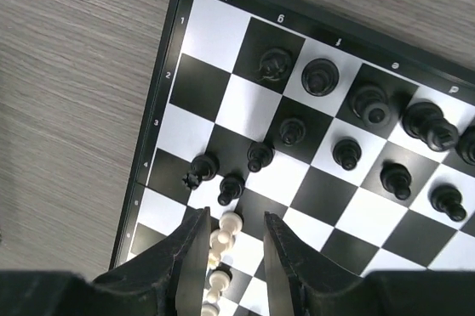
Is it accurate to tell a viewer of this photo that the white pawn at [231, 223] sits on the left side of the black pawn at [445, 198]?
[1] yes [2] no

1

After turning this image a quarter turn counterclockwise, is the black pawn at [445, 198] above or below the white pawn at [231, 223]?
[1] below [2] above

2

